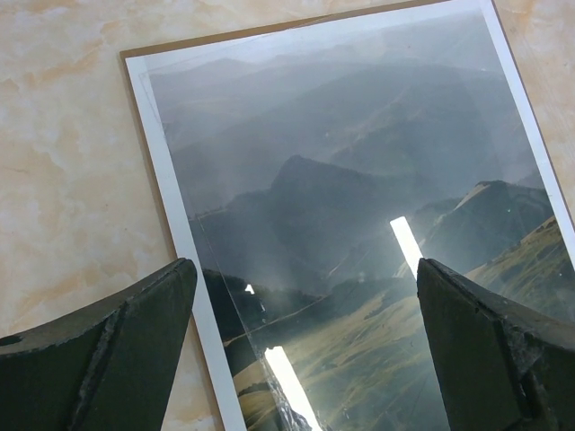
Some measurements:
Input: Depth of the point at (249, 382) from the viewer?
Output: Around 25.5 cm.
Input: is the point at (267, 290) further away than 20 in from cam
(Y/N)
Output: N.
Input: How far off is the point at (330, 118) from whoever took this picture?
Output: Around 28.8 cm.
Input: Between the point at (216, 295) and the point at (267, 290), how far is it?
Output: Around 3.4 cm.
